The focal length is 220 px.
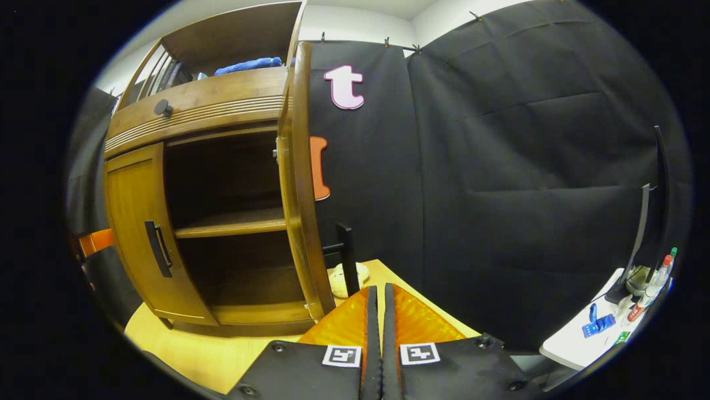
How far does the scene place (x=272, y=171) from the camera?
2.446 ft

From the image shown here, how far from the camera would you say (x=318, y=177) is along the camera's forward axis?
0.978 m

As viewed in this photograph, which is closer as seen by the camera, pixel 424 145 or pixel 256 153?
pixel 256 153

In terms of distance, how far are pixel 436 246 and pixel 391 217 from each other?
0.975 feet

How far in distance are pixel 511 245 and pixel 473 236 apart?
0.636 feet

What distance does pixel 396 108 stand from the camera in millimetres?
1018

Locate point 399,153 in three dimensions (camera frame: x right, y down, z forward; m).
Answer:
(0.227, -0.270, 1.047)

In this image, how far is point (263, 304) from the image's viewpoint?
1.743ft

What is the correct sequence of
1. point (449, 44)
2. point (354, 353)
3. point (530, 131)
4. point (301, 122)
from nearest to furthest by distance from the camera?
point (354, 353) → point (301, 122) → point (530, 131) → point (449, 44)

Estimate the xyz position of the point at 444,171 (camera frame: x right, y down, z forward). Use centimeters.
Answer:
(43.2, -15.5, 94.8)

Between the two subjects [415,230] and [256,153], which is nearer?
[256,153]

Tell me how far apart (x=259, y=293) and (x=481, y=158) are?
103.1cm

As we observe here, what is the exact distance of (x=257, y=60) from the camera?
37.1 cm

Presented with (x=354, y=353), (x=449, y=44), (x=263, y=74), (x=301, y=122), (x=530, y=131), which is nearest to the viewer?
(x=354, y=353)

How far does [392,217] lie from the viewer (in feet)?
3.524

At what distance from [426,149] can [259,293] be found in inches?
41.69

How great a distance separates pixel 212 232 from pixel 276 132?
279mm

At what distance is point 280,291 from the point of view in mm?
617

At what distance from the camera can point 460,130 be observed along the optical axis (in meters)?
0.831

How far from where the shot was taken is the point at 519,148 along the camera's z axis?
23.16 inches

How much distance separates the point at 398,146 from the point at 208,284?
44.98 inches

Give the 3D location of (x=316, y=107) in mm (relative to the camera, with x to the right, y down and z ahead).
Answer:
(-197, -508, 929)

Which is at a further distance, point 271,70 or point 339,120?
point 339,120
